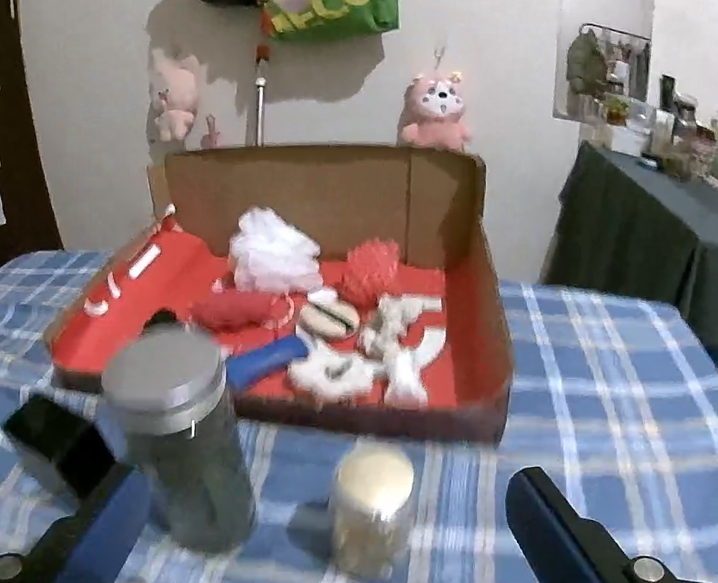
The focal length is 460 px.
Seen from the camera, point 481,101 lies further off than point 248,539 by about 942 millimeters.
Seen from the camera, point 15,301 lies further off than point 72,540 by about 412 millimeters.
Seen from the camera, point 248,173 lies further off than point 73,491 by about 275 millimeters.
distance from point 481,101 to point 73,491 is roughly 1270 millimeters
Point 476,67 lies at roughly 1130 millimeters from the camera.
